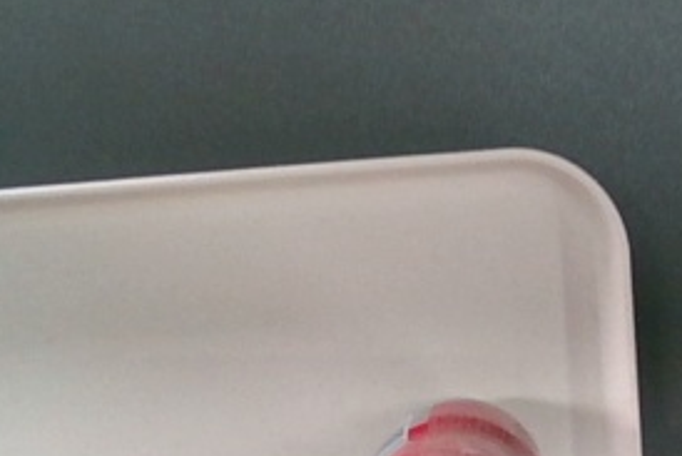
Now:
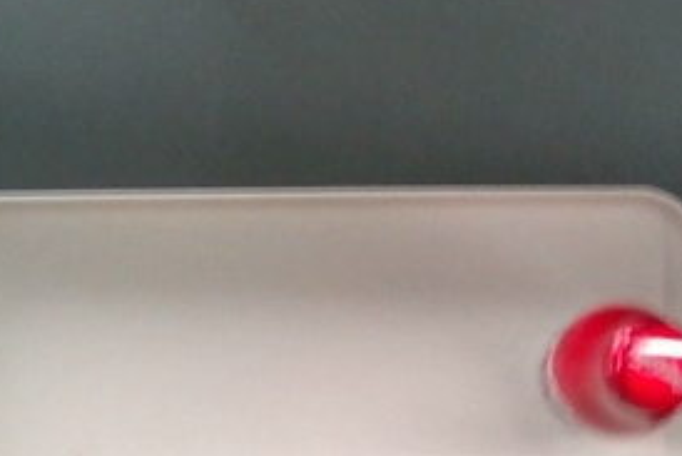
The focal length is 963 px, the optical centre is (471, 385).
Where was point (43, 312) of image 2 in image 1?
out of view
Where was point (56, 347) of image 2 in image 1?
out of view
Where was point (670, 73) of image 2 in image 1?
out of view
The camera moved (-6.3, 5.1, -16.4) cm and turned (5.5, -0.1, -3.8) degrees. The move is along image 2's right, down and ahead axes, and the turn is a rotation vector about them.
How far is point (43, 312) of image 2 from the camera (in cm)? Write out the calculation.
In image 1: out of view, so can't triangulate
Estimated depth ~ 45.3 cm
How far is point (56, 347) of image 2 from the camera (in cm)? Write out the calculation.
In image 1: out of view, so can't triangulate
Estimated depth ~ 45.3 cm
